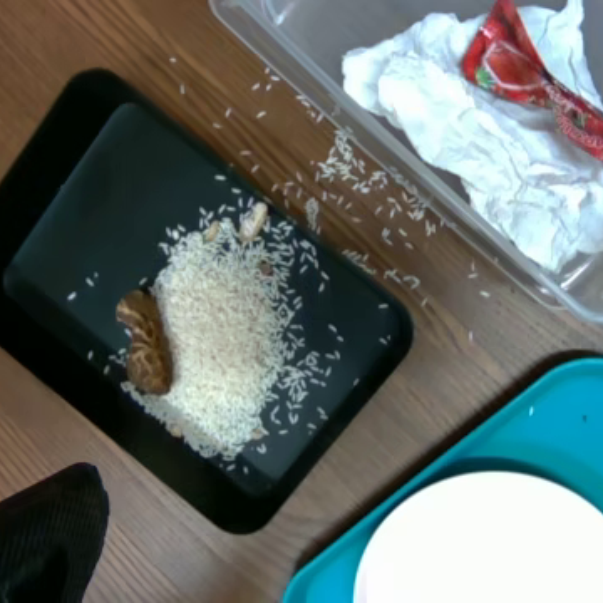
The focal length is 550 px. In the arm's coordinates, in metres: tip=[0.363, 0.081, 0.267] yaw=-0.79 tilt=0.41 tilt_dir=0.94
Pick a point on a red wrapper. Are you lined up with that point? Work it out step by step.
Red wrapper: at (503, 66)
Going straight down, the gripper lands at: (395, 336)
Gap right in the image: about 0.061 m
Gap up in the image: about 0.164 m
Image right, in the arm's axes = (cos(yaw), sin(yaw)) = (cos(-0.79), sin(-0.79)) = (0.704, -0.710)
Image up, in the arm's axes = (-sin(yaw), cos(yaw)) = (0.710, 0.704)
Move = gap right * image right + gap up * image up = 0.061 * (0.704, -0.710) + 0.164 * (0.710, 0.704) = (0.159, 0.072) m
New position = tip + move = (0.363, 0.081) + (0.159, 0.072) = (0.522, 0.153) m
Distance to move = sqrt(0.159^2 + 0.072^2) = 0.175 m
Lined up (within 0.02 m)? 0.175 >= 0.02, so no
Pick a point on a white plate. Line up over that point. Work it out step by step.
White plate: at (494, 536)
Going straight down, the gripper lands at: (395, 336)
Gap right in the image: about 0.068 m
Gap up in the image: about -0.133 m
Image right, in the arm's axes = (cos(yaw), sin(yaw)) = (cos(-0.79), sin(-0.79)) = (0.704, -0.710)
Image up, in the arm's axes = (-sin(yaw), cos(yaw)) = (0.710, 0.704)
Move = gap right * image right + gap up * image up = 0.068 * (0.704, -0.710) + (-0.133) * (0.710, 0.704) = (-0.047, -0.142) m
New position = tip + move = (0.363, 0.081) + (-0.047, -0.142) = (0.316, -0.061) m
Distance to move = sqrt((-0.047)^2 + (-0.142)^2) = 0.150 m
Lined up to begin with (within 0.02 m)? 0.150 >= 0.02, so no
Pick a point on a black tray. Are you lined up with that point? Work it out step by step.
Black tray: at (111, 181)
Going straight down, the gripper lands at: (395, 336)
Gap right in the image: about -0.198 m
Gap up in the image: about 0.102 m
Image right, in the arm's axes = (cos(yaw), sin(yaw)) = (cos(-0.79), sin(-0.79)) = (0.704, -0.710)
Image up, in the arm's axes = (-sin(yaw), cos(yaw)) = (0.710, 0.704)
Move = gap right * image right + gap up * image up = -0.198 * (0.704, -0.710) + 0.102 * (0.710, 0.704) = (-0.067, 0.212) m
New position = tip + move = (0.363, 0.081) + (-0.067, 0.212) = (0.296, 0.293) m
Distance to move = sqrt((-0.067)^2 + 0.212^2) = 0.222 m
Lined up (within 0.02 m)? 0.222 >= 0.02, so no
